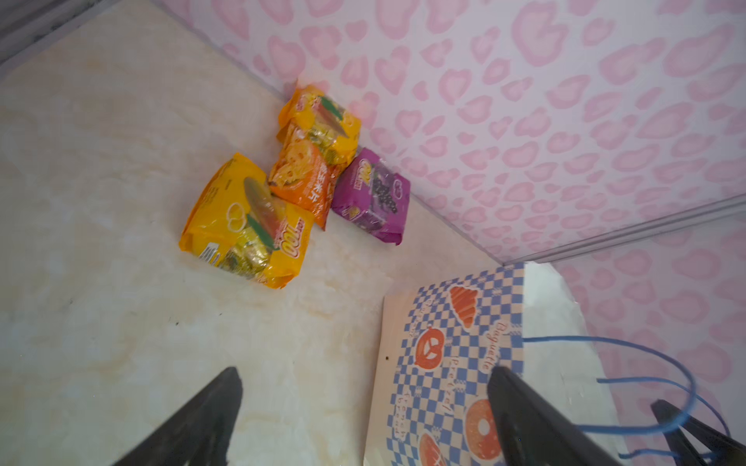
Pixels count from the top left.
Input: Which way should the gripper move sideways to back away from the big yellow packet at column 247, row 232, right or left, from the camera's view?
A: left B: right
Output: B
Input: A stop to keep the big yellow packet at column 247, row 232 from being dragged toward the gripper should go on which side of the big yellow packet at column 247, row 232, right or left, in the camera's view?
A: left B: right
Output: B
